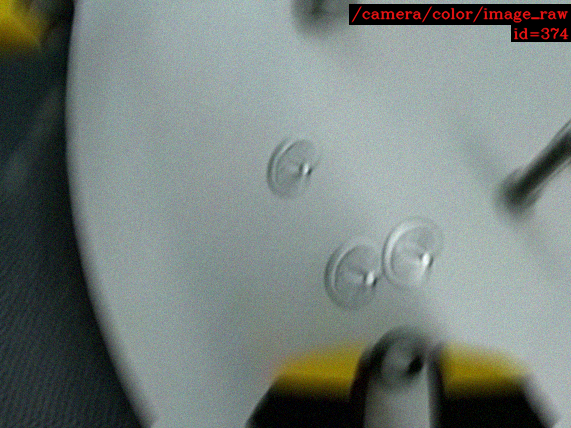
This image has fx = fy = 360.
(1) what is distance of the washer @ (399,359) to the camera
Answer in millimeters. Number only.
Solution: 120
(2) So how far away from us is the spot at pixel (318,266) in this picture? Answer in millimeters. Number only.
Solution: 138
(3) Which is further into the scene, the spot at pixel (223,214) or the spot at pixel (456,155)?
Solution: spot at pixel (223,214)
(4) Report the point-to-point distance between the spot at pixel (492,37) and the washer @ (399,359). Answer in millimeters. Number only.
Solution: 162
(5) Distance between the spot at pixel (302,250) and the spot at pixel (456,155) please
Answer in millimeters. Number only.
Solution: 75
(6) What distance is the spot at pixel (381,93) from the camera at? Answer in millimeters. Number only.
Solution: 151
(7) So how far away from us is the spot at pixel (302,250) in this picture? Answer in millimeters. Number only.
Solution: 142
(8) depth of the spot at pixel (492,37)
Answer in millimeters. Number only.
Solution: 144
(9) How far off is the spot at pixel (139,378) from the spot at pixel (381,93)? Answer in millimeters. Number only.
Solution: 176
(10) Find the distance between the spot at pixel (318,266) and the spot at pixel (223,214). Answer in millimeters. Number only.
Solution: 49
